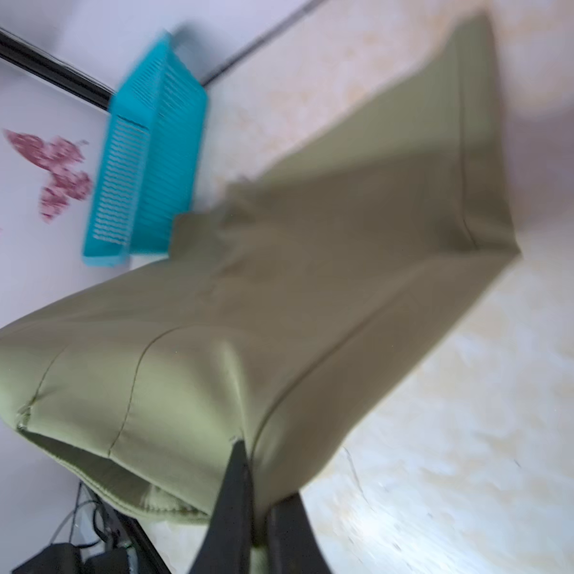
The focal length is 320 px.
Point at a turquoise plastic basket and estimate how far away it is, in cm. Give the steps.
Pixel: (158, 106)
Edge pixels: (132, 253), (171, 37)
Apparent span = √((171 - 132)² + (253 - 37)²) = 219 px
Real span ≈ 32.5 cm
Distance from the camera = focal length × real span / apparent span = 320 × 32.5 / 219 = 47.5 cm
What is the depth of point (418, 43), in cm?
29.6
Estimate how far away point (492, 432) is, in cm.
20.6
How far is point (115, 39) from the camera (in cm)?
57.0
